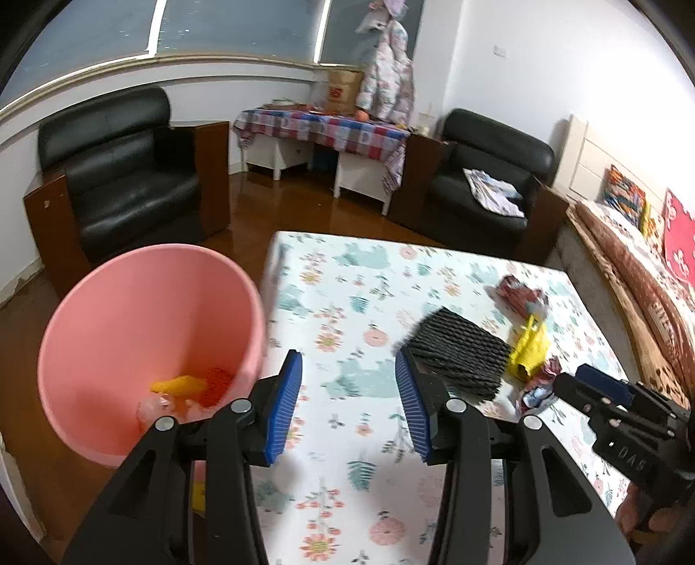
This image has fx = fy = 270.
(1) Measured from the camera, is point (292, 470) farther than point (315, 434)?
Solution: no
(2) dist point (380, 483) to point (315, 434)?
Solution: approx. 57 millimetres
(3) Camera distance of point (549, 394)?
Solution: approx. 179 millimetres
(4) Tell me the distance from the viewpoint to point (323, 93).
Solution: approx. 1602 millimetres
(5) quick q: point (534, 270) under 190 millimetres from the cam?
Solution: no
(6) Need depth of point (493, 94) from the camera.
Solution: approx. 1317 millimetres
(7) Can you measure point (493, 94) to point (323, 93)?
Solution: approx. 1243 millimetres
